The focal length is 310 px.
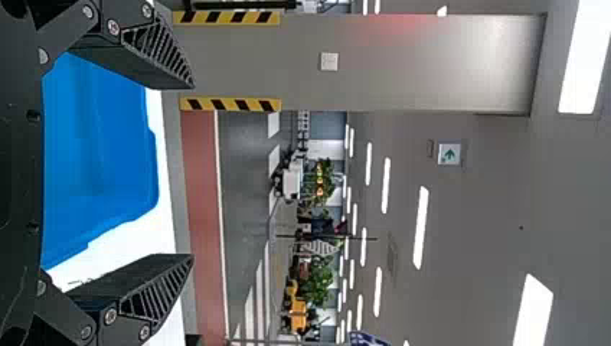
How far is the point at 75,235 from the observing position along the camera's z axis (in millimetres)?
350

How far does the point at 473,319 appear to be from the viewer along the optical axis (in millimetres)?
3180

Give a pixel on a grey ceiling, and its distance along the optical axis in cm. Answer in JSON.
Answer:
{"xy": [489, 209], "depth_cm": 288.6}

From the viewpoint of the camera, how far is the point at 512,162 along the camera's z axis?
8.379 feet

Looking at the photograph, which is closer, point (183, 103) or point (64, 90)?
point (64, 90)

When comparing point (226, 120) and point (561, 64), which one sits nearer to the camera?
point (561, 64)

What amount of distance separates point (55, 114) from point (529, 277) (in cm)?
289.9

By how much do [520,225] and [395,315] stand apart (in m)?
4.303

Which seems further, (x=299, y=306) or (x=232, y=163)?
(x=299, y=306)

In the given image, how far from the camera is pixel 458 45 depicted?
2264 mm

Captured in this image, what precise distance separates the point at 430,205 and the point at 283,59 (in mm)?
3137

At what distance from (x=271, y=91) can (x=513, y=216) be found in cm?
220.0

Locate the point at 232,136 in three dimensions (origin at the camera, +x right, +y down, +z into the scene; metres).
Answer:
(-0.955, -0.465, 4.077)

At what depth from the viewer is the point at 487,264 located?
2.917 metres

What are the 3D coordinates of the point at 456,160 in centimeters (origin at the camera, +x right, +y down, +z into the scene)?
(164.1, -12.1, 339.4)

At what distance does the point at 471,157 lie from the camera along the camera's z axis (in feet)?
10.636

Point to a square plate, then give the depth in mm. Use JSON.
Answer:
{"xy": [329, 61], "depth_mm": 2318}

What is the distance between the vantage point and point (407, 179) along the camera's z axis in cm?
551.0

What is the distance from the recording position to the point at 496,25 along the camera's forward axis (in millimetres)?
2229
